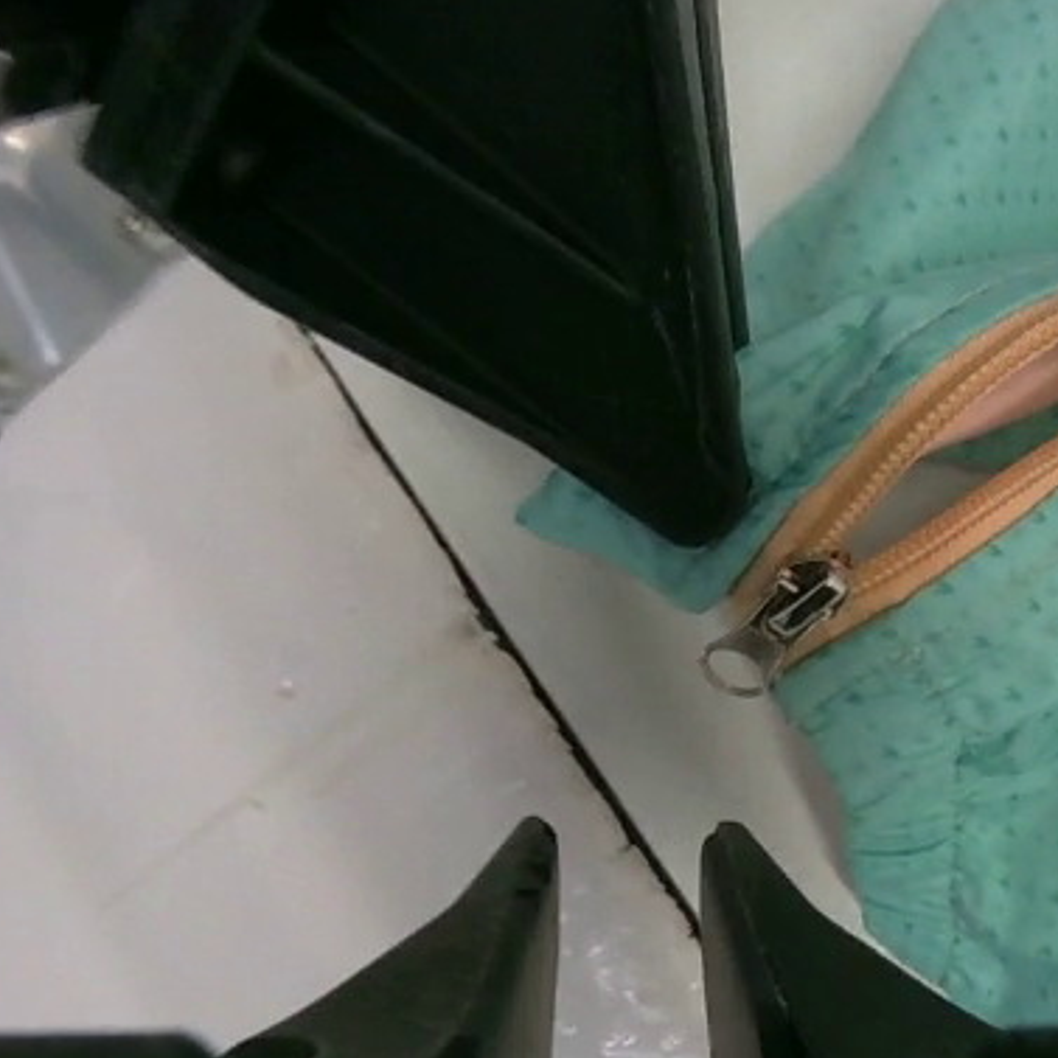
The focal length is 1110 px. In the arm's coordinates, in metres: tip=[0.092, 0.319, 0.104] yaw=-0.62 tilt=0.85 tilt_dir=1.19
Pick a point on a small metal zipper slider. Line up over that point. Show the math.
Small metal zipper slider: pixel (789, 610)
Going straight down, the gripper lands at: (762, 759)
Offset right in the image ≈ 0.020 m
Offset up in the image ≈ 0.032 m
Image right, in the arm's axes = (cos(yaw), sin(yaw)) = (cos(-0.62), sin(-0.62)) = (0.814, -0.581)
Image up, in the arm's axes = (-sin(yaw), cos(yaw)) = (0.581, 0.814)
Move = offset right * image right + offset up * image up = 0.020 * (0.814, -0.581) + 0.032 * (0.581, 0.814) = (0.035, 0.014) m
Goal = tip + move = (0.092, 0.319) + (0.035, 0.014) = (0.127, 0.333) m
Length of the move = sqrt(0.035^2 + 0.014^2) = 0.038 m
Lined up before the move (within 0.02 m)? 0.038 >= 0.02, so no
